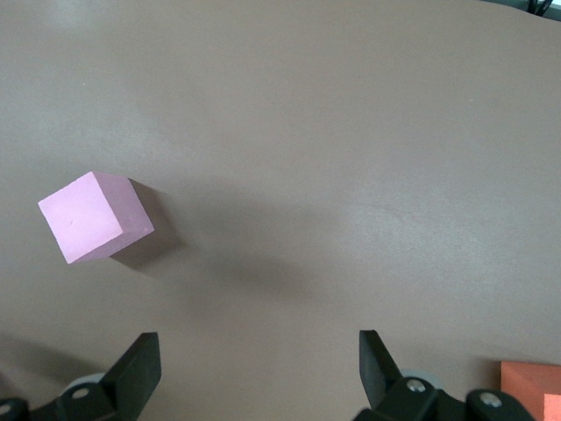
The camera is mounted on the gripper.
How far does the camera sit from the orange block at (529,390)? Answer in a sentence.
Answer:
The orange block at (529,390) has a depth from the camera of 10.5 in.
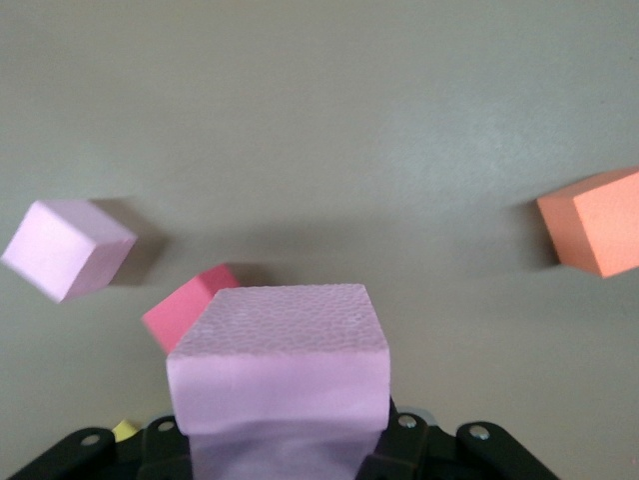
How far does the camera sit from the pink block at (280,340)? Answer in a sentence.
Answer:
The pink block at (280,340) has a depth from the camera of 4.2 in.
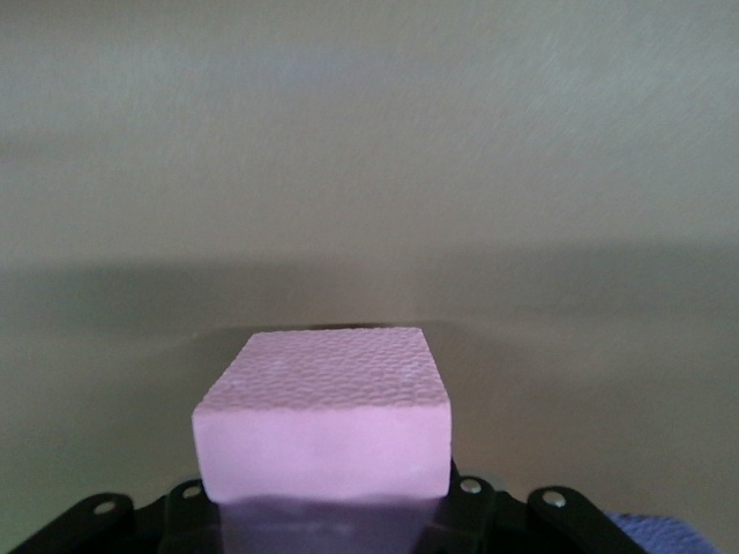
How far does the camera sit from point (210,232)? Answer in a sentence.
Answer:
Point (210,232) has a depth from the camera of 7.4 in.
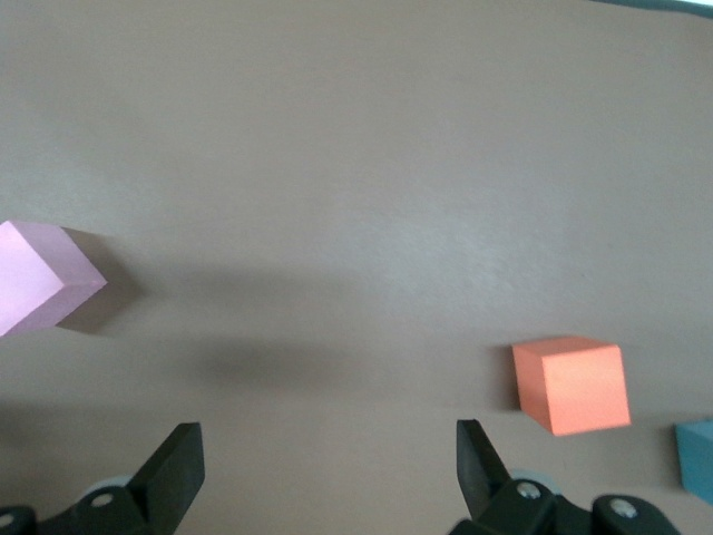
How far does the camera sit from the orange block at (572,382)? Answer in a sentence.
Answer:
The orange block at (572,382) has a depth from the camera of 12.6 in.
